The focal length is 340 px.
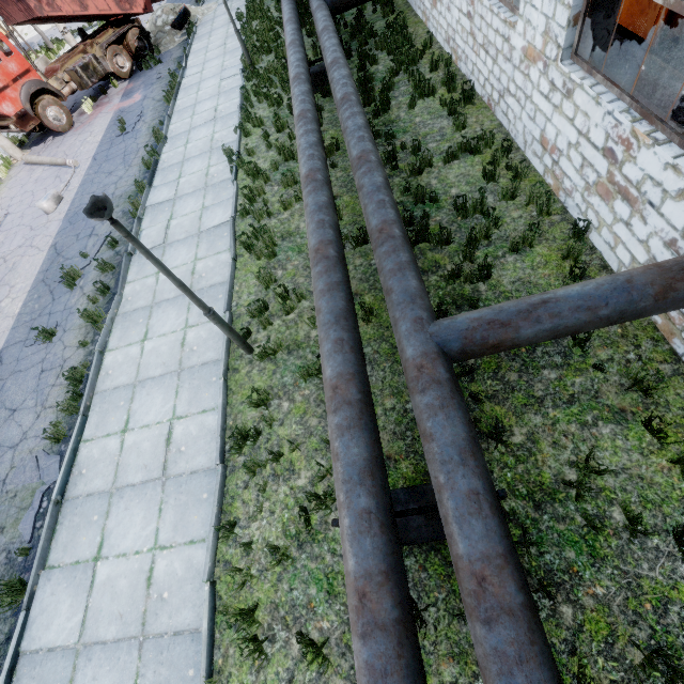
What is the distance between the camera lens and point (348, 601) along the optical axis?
3127mm

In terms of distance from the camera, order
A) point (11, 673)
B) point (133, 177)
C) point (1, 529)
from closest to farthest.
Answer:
1. point (11, 673)
2. point (1, 529)
3. point (133, 177)

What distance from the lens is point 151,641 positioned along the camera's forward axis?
4.45 metres

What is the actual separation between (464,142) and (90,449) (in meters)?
9.61

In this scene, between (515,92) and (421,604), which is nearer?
(421,604)

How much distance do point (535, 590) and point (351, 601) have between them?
2.06m

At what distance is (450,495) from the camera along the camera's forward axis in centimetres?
324

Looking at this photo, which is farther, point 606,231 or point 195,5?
point 195,5

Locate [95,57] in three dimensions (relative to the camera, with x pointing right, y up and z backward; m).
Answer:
(-11.25, 13.01, -15.62)

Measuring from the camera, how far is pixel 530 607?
2756 millimetres

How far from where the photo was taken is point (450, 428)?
3.50 metres

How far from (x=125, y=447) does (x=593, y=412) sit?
7333 mm

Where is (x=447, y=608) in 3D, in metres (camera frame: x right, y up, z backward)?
(1.17, -2.97, -3.81)

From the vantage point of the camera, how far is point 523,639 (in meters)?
2.61

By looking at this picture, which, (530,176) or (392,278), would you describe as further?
(530,176)

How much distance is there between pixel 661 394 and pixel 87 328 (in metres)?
10.8

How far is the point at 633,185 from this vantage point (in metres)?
4.42

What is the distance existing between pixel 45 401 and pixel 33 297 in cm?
398

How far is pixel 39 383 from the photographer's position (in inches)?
299

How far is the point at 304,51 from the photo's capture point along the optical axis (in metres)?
9.80

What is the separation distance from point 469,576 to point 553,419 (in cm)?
246

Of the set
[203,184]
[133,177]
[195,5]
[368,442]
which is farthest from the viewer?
[195,5]

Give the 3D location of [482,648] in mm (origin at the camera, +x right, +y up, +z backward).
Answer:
(1115, -2429, -2713)
